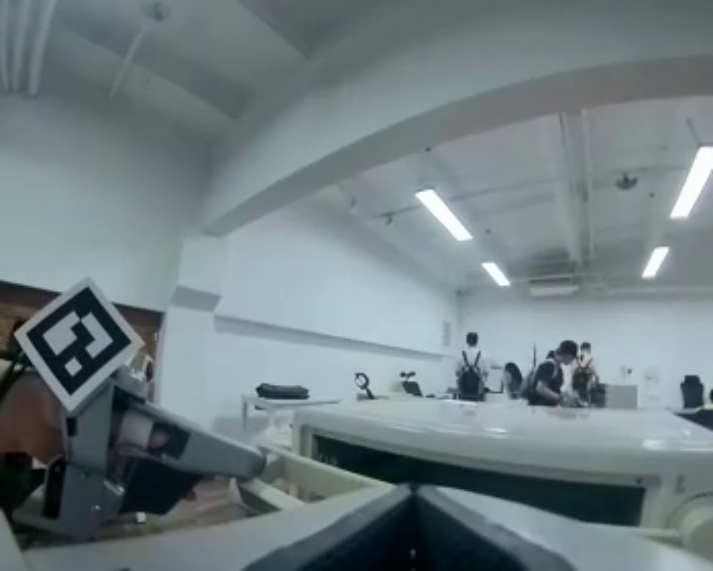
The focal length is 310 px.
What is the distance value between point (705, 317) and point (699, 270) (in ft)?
2.720

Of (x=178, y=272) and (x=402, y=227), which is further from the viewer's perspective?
(x=402, y=227)

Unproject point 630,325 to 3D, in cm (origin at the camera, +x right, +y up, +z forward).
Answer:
(463.3, -54.0, 391.6)

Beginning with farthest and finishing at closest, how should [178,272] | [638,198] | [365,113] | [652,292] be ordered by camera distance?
[652,292], [638,198], [178,272], [365,113]

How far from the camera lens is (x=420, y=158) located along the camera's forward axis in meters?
3.168

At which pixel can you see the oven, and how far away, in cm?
(577, 459), 14.7 cm

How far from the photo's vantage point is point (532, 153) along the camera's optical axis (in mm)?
2885

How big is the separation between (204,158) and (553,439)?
335.0 cm

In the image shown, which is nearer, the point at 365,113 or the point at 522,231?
the point at 365,113

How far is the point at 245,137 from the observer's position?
2.425 metres

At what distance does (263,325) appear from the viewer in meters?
3.164

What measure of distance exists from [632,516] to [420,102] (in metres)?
1.521

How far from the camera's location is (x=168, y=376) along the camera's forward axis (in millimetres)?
2353

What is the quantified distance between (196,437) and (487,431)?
220 mm

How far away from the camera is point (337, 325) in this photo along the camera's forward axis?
3797 mm

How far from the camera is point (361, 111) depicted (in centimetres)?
152.7

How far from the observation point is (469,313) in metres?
5.715

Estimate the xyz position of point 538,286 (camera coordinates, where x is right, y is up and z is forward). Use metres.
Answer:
(3.382, 0.060, 5.100)
